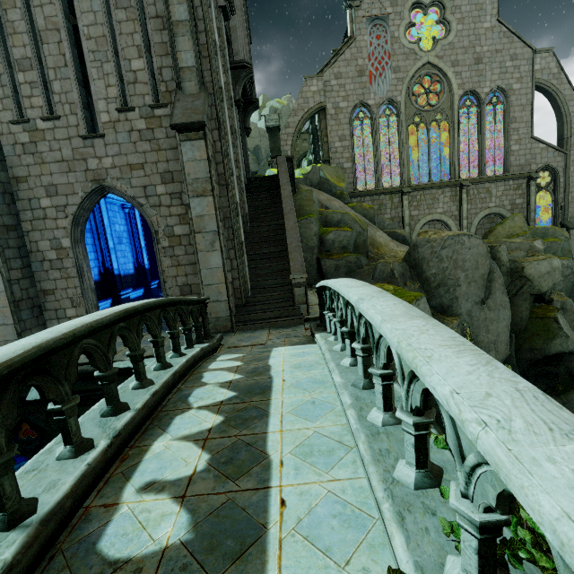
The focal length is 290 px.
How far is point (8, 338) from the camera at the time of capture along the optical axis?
29.3 feet

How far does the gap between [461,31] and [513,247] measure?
2025 cm

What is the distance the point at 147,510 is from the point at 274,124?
25.5 m

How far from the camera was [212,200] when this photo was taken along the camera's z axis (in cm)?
835

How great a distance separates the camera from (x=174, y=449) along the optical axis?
123 inches

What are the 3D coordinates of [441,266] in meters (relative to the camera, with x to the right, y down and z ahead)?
(5.39, -0.70, 10.01)

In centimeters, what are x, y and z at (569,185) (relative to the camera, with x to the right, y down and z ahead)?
(2382, -860, 2423)

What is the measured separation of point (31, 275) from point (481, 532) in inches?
497

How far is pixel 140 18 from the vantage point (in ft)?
28.1

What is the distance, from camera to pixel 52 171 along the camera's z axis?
9.17 metres

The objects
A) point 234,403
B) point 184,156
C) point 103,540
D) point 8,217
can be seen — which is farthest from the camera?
point 8,217

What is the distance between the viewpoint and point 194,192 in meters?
8.31

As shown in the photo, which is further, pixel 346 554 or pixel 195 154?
pixel 195 154

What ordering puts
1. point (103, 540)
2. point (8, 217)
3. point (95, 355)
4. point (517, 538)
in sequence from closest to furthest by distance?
1. point (517, 538)
2. point (103, 540)
3. point (95, 355)
4. point (8, 217)

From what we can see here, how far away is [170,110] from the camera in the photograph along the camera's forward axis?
29.3 feet

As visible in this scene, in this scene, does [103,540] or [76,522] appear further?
[76,522]

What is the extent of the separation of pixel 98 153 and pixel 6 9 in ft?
15.1

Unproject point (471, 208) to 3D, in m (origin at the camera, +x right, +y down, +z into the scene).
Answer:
(15.65, -6.67, 24.38)

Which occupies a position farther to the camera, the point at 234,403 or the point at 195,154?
the point at 195,154

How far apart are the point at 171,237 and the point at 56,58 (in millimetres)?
6185

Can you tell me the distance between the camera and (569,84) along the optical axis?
910 inches

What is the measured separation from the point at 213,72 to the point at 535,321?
14.4 m

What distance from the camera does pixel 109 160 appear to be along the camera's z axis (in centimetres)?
915
